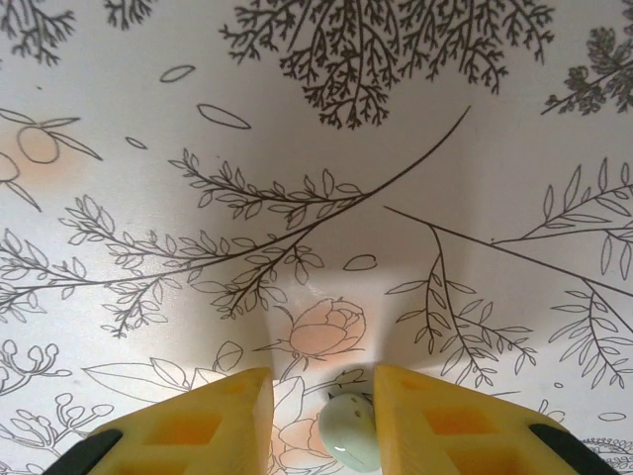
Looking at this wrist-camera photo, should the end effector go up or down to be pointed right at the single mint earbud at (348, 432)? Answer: down
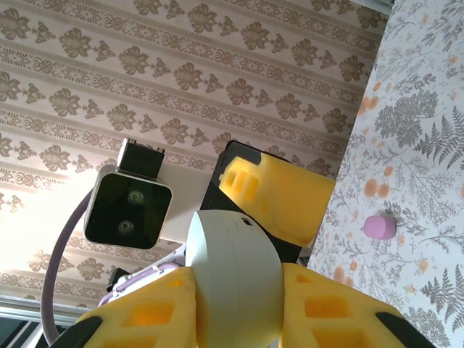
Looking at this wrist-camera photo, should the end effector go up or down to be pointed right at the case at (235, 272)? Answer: up
